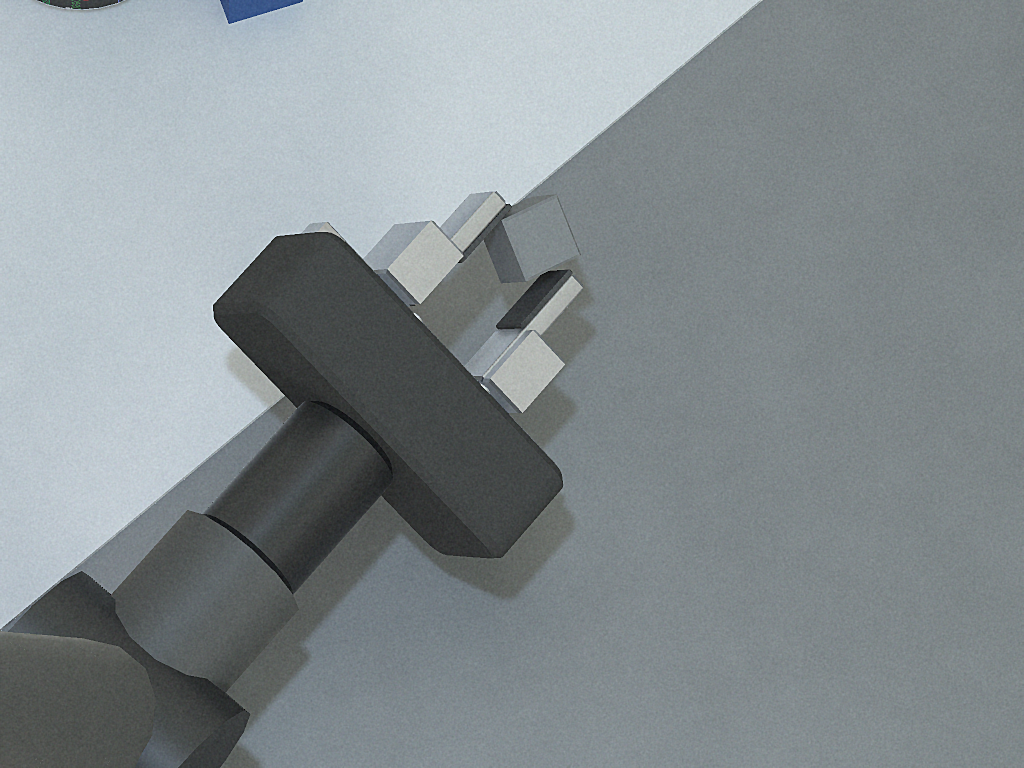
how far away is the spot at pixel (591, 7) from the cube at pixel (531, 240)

0.5 ft

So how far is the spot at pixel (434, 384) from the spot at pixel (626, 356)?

0.5 ft

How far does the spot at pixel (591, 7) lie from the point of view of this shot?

5.3 ft

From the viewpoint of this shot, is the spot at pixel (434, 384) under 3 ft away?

no

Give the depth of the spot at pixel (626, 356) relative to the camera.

5.2 ft

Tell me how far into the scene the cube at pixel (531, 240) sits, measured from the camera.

4.9 ft

